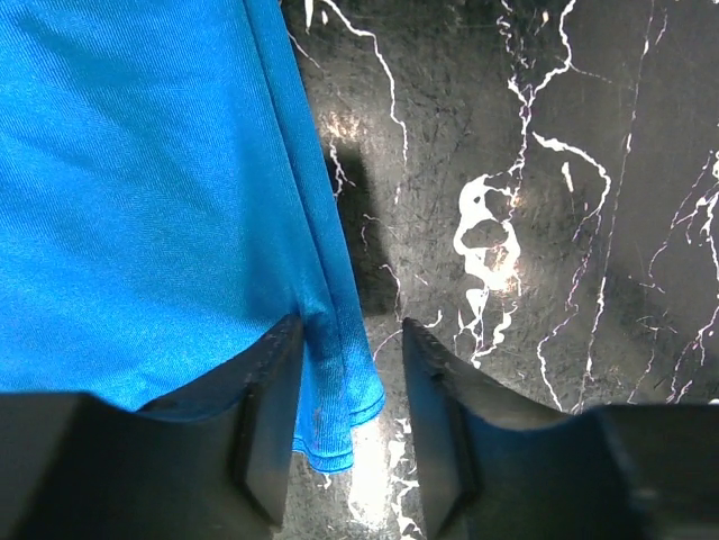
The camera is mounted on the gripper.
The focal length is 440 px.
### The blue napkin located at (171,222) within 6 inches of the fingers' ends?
Yes

